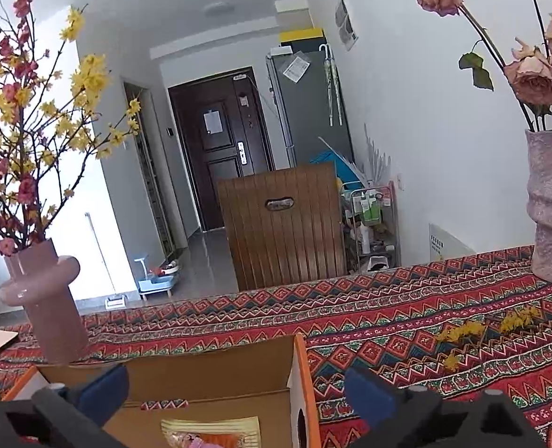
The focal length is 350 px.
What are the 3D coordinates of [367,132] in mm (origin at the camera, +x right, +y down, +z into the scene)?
(631, -645, 2318)

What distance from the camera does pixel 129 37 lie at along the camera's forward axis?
3392mm

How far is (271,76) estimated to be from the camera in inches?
112.65

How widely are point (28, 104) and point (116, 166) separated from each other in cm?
270.1

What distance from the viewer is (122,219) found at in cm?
278.9

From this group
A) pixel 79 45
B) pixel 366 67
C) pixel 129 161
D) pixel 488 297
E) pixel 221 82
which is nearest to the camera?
pixel 488 297

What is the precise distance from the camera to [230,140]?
4658mm

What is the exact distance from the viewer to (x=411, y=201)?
165.3 centimetres

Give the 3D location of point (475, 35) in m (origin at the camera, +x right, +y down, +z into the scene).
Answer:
(0.556, -0.546, 0.750)

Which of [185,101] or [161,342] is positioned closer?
[161,342]

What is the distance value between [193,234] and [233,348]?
4.449 meters

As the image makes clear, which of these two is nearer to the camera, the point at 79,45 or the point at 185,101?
the point at 79,45

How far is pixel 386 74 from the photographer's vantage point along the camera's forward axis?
160.7 centimetres

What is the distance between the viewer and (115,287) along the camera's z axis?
281.7 centimetres

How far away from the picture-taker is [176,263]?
342.6cm

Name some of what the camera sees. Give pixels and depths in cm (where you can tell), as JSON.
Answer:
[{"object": "box", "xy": [301, 397]}, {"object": "gold packet", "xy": [211, 430], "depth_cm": 27.2}]

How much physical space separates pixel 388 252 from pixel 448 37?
135.8 centimetres

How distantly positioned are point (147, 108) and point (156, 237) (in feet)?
5.112
